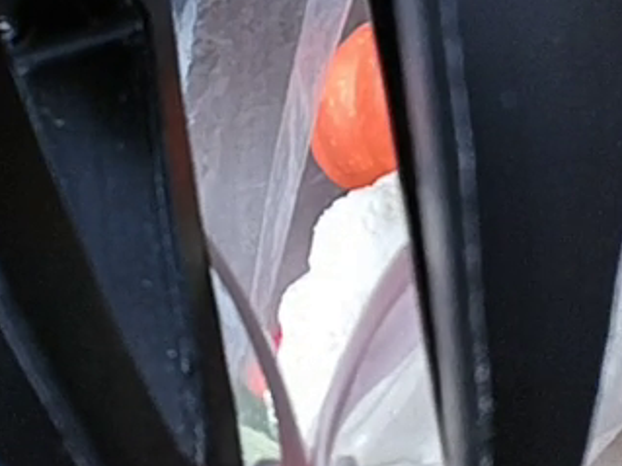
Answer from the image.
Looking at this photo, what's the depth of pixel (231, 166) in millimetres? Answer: 442 millimetres.
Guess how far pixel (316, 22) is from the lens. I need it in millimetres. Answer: 468 millimetres.
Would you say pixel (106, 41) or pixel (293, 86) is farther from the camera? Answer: Pixel (293, 86).
